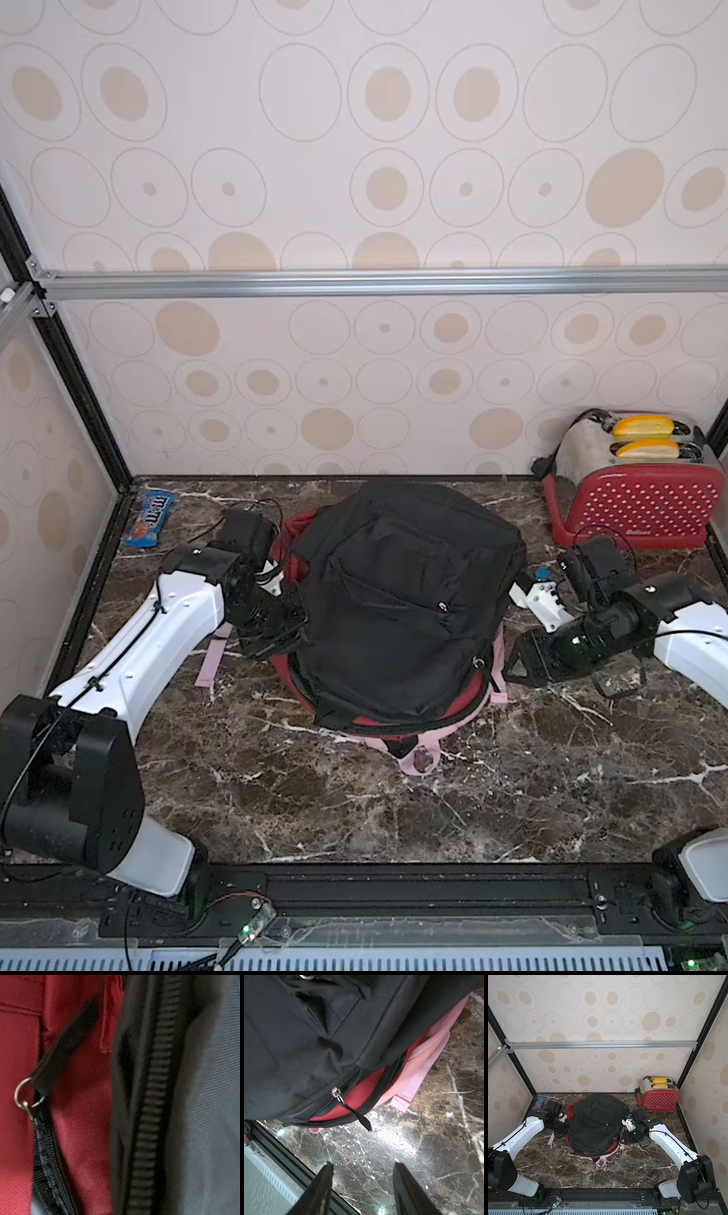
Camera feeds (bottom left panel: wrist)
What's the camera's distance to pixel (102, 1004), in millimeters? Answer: Roughly 104 millimeters.
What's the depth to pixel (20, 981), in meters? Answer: 0.089 meters or so.
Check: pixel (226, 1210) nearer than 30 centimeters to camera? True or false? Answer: True.
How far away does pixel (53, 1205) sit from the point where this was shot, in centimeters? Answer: About 13.3 centimeters from the camera.
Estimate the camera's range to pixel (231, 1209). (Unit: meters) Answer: Depth: 0.166 meters.
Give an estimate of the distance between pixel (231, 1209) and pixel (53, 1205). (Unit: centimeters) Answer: About 12.1 centimeters.
